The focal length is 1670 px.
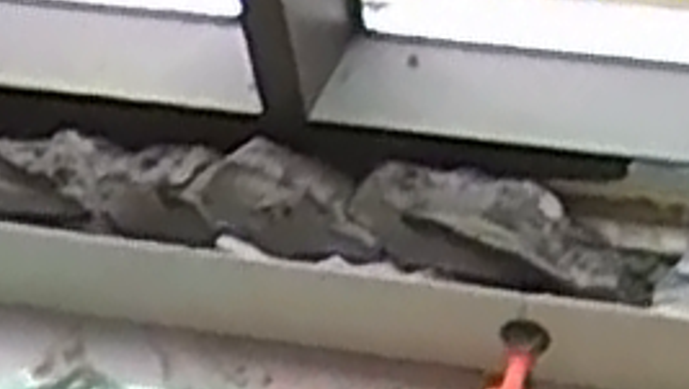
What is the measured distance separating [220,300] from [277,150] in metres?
0.108

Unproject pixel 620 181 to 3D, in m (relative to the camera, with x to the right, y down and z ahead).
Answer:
(0.184, -0.008, 1.104)

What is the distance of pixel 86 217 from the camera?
117.1cm

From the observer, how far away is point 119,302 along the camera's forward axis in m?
1.172

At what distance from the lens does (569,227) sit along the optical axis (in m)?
1.110

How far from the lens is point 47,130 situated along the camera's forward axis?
1.214 metres

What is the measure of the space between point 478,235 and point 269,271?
0.473 ft

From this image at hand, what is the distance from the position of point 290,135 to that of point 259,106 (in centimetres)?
3.2

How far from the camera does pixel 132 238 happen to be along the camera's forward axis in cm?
116.1

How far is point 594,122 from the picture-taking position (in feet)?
3.739

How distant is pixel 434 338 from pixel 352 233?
9.0 centimetres

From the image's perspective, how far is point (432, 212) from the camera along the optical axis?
1.114 m

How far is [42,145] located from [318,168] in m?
0.205

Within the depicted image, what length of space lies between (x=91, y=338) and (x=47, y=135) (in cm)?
15.1

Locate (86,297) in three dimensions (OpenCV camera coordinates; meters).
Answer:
(-0.178, 0.071, 1.180)

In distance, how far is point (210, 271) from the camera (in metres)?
1.142

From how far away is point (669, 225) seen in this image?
43.60 inches

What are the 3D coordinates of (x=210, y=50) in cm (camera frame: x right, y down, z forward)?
(-9.4, -10.2, 118.8)
